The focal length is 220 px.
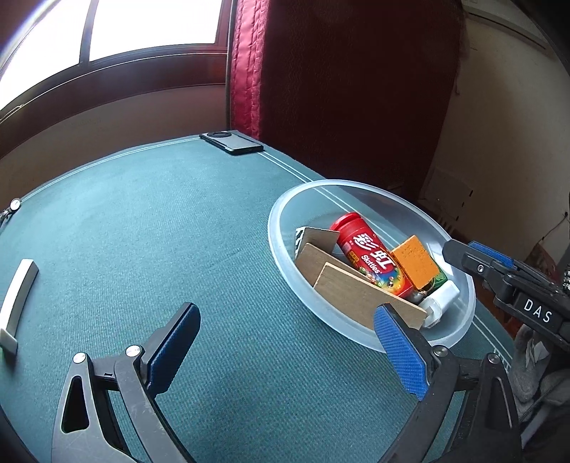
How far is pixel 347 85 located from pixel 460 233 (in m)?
1.698

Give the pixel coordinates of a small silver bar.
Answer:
[16, 299]

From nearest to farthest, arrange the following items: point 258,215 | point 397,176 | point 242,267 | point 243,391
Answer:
point 243,391
point 242,267
point 258,215
point 397,176

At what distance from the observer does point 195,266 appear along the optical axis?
0.176 m

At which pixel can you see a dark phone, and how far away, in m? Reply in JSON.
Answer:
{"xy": [232, 142], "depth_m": 0.407}

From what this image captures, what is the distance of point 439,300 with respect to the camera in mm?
144

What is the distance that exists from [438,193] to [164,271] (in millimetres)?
2045

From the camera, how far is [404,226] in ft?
0.880

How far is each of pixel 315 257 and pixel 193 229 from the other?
0.126m

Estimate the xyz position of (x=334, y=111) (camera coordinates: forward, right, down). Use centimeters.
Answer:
(54.7, 14.3, -37.8)

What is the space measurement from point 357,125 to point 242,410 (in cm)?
78.5

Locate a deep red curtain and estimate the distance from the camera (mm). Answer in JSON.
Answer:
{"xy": [342, 78], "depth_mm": 486}

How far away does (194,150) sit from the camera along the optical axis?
37.6 cm

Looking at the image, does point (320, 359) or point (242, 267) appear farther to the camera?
point (242, 267)

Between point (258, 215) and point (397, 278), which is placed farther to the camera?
point (258, 215)

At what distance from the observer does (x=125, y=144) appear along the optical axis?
1.521ft

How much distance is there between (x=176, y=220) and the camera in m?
0.216

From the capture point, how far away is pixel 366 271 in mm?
170

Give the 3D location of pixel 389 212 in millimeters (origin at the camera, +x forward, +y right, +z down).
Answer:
(280, 146, -41)

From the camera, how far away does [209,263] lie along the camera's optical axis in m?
0.182
